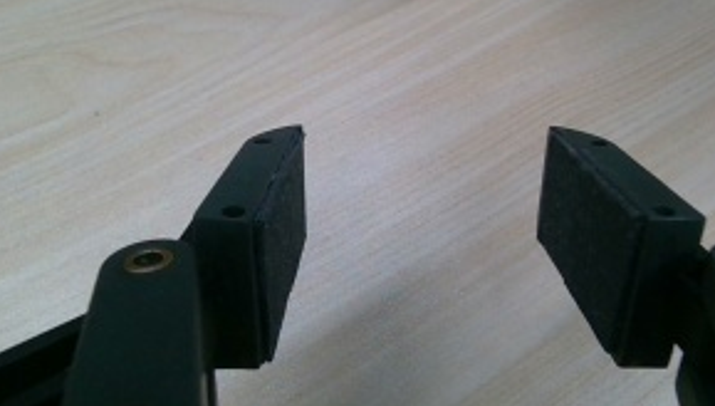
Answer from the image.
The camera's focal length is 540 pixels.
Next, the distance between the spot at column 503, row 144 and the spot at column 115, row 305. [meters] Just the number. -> 0.118
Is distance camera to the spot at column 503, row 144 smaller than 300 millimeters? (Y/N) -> Y
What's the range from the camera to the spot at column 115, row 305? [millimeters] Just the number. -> 65
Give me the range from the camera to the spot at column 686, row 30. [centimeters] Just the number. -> 17.9
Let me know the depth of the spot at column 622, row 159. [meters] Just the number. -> 0.089
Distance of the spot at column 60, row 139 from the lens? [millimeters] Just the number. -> 153
